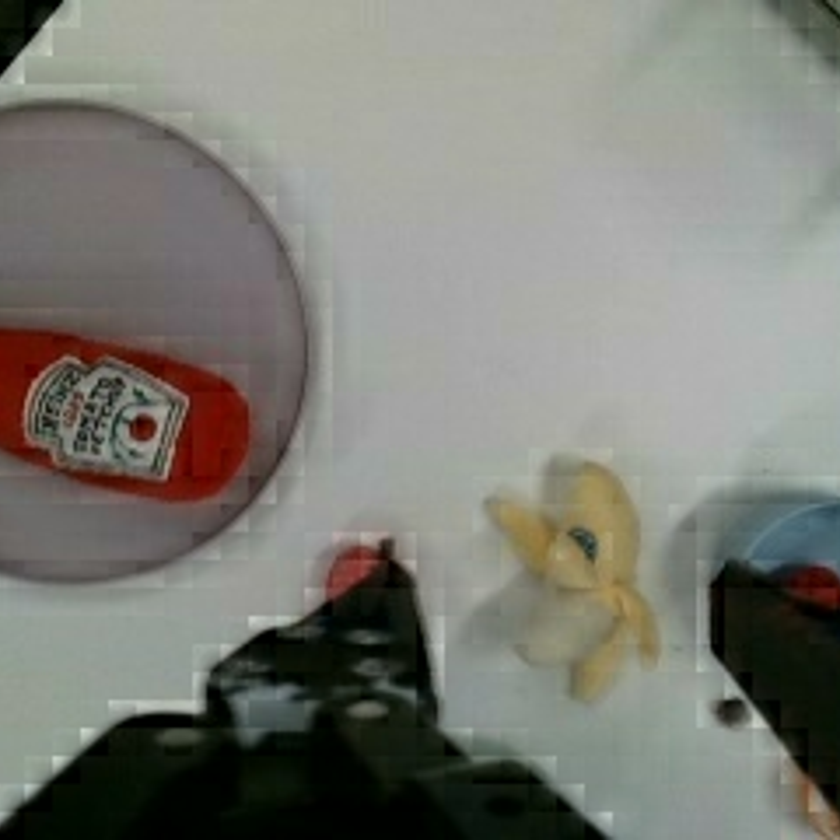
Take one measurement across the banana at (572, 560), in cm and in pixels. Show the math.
Physical size ≈ 11.7 cm
Opposite edges: (552, 475), (603, 689)
Size in the image = √((603 - 552)² + (689 - 475)²) = 220 px
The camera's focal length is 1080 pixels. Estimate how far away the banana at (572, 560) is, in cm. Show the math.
Depth = focal length × physical size / size in the image = 1080 × 11.7 / 220 = 57.4 cm
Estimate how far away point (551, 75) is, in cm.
58.7
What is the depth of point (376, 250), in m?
0.580
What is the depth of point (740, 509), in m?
0.583
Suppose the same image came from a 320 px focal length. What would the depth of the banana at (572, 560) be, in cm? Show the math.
Depth = focal length × physical size / size in the image = 320 × 11.7 / 220 = 17.0 cm
